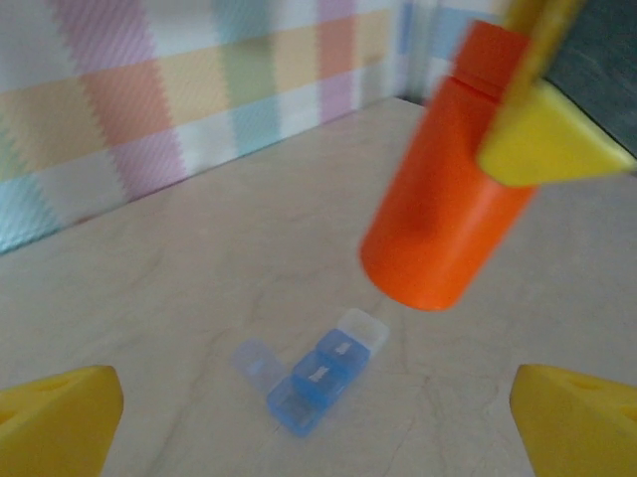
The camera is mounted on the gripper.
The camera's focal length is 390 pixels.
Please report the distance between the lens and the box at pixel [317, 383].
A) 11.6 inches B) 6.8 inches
A
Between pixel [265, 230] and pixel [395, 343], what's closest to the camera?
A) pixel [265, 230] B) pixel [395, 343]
B
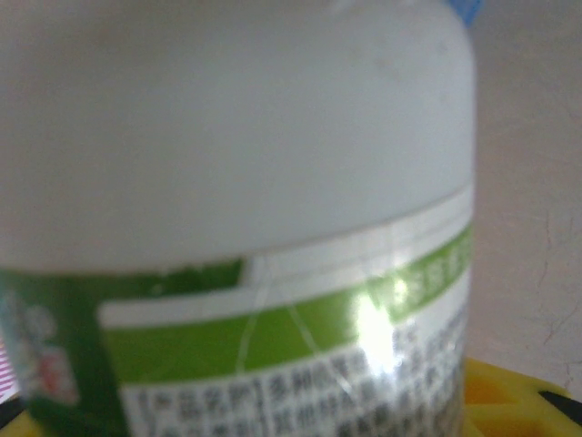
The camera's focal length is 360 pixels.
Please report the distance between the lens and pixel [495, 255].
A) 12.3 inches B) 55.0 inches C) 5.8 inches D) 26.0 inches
C
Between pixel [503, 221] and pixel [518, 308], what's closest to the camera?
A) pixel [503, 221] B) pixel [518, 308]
A
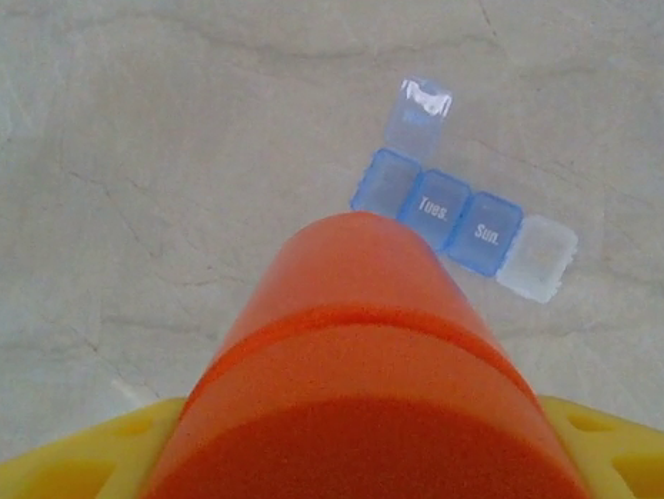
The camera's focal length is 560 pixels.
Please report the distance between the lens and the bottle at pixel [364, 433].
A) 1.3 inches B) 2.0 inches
B
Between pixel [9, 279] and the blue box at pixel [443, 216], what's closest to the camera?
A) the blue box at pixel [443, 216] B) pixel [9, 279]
A
